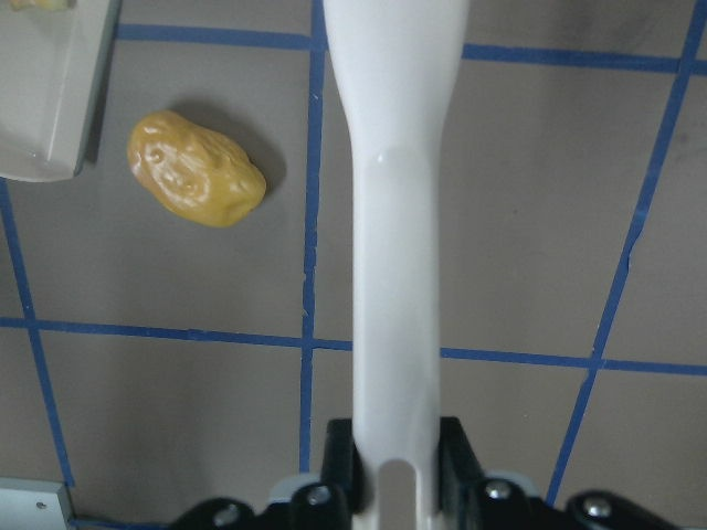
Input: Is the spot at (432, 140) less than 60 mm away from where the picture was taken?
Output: No.
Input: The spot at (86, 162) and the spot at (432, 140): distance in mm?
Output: Approximately 338 mm.
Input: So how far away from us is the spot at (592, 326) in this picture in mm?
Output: Approximately 422 mm.
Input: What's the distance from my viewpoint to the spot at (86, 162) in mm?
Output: Approximately 381 mm.
